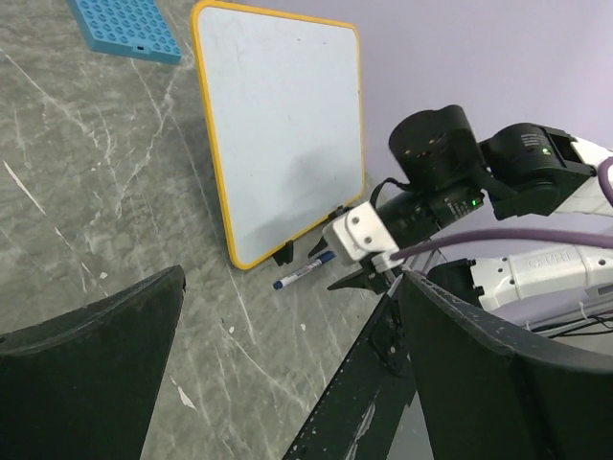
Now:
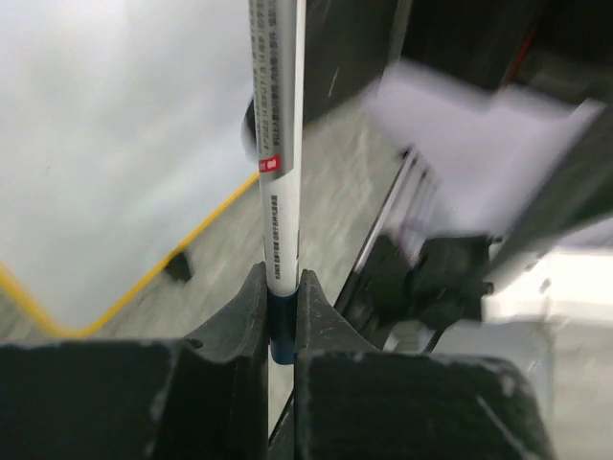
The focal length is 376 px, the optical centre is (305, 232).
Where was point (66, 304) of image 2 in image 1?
[242, 244]
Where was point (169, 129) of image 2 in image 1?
[294, 172]
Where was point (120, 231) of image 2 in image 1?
[268, 216]
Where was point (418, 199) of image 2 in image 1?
[431, 263]
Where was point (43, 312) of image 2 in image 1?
[234, 244]
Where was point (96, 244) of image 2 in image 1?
[258, 219]
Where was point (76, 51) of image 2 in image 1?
[271, 128]
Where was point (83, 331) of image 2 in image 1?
[244, 265]
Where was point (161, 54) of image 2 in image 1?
[297, 136]
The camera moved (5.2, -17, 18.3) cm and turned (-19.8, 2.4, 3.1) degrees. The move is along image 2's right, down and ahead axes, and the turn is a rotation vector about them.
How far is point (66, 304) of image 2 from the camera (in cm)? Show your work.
Match in image 1: (242, 244)
Lens distortion: small
Corrected for the turn = (242, 244) rotated by (19.8, -2.4, -3.1) degrees = (219, 114)
Shift in y = 114 - 304 = -190 px
Pixels from centre = 114 - 232 = -118 px
Depth = (focal length * move down - pixels from centre * move ahead) / shift = (376 * (-17) - (-118) * 18.3) / (-190) = (-6392 - (-2159.4)) / (-190) = -4232.6 / (-190) = 22.3 cm
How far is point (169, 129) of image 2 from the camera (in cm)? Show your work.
Match in image 1: (294, 172)
Lens distortion: small
Corrected for the turn = (294, 172) rotated by (19.8, -2.4, -3.1) degrees = (268, 26)
Shift in y = 26 - 129 = -103 px
Pixels from centre = 26 - 232 = -206 px
Depth = (focal length * move down - pixels from centre * move ahead) / shift = (376 * (-17) - (-206) * 18.3) / (-103) = (-6392 - (-3769.8)) / (-103) = -2622.2 / (-103) = 25.5 cm
